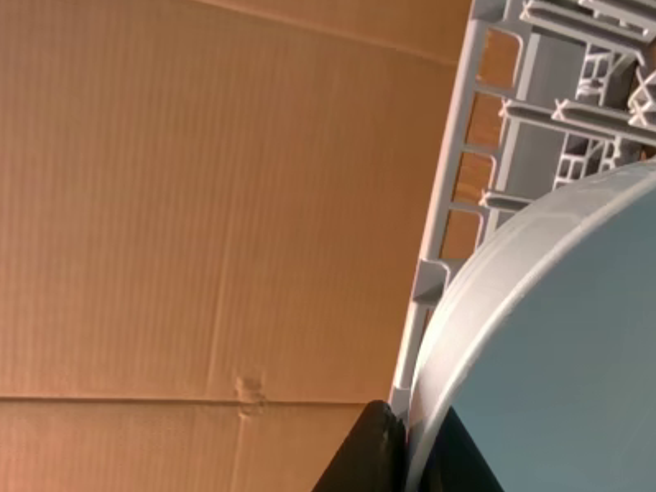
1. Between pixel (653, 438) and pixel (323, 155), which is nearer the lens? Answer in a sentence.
Checking pixel (323, 155) against pixel (653, 438), the one with less depth is pixel (653, 438).
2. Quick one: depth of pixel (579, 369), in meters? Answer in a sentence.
Pixel (579, 369) appears at a camera distance of 0.128 m.
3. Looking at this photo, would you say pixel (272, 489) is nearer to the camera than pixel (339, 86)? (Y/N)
N
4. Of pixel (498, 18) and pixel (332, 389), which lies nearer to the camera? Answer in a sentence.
Between pixel (498, 18) and pixel (332, 389), the lens is nearest to pixel (498, 18).
